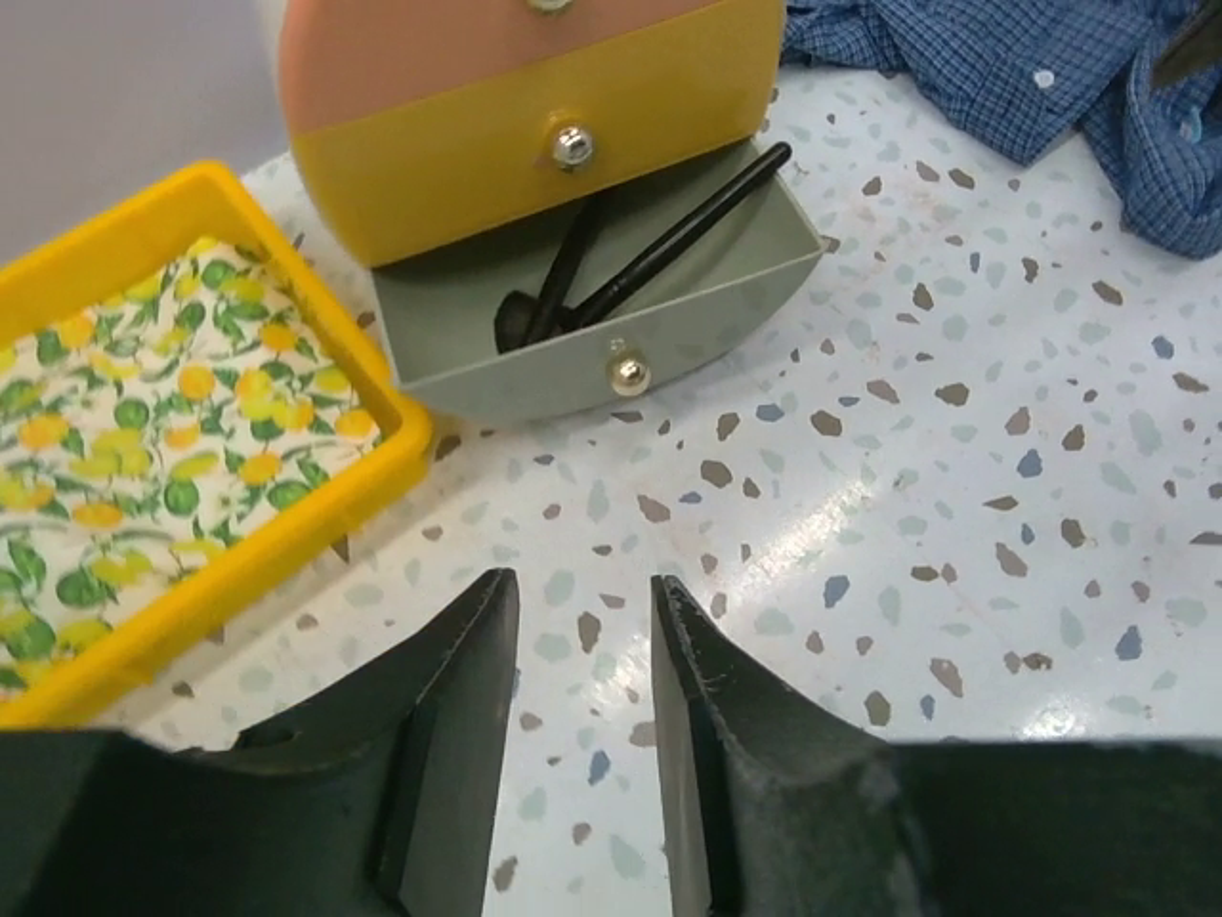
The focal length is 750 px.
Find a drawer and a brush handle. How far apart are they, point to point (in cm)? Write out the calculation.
Drawer: pixel (409, 180), depth ≈ 32.6 cm
Brush handle: pixel (690, 230), depth ≈ 38.6 cm
Offset in the image plane ≈ 12.9 cm
Depth offset = 38.6 - 32.6 = 6.0 cm
Straight-line distance = sqrt(offset in the image plane^2 + depth offset^2) = sqrt(12.9^2 + 6.0^2) = 14.2 cm
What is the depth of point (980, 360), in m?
0.44
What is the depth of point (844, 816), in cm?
3.2
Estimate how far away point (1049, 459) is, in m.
0.41
